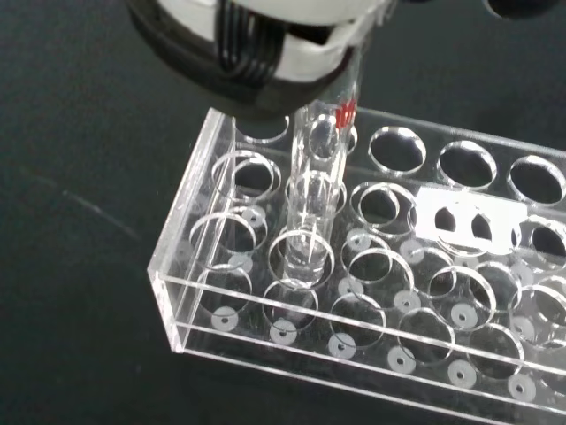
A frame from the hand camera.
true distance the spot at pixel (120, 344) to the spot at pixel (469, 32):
24.6 centimetres
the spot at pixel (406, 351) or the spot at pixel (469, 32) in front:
The spot at pixel (406, 351)
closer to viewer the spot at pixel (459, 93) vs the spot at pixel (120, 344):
The spot at pixel (120, 344)
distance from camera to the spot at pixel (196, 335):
21.3 centimetres
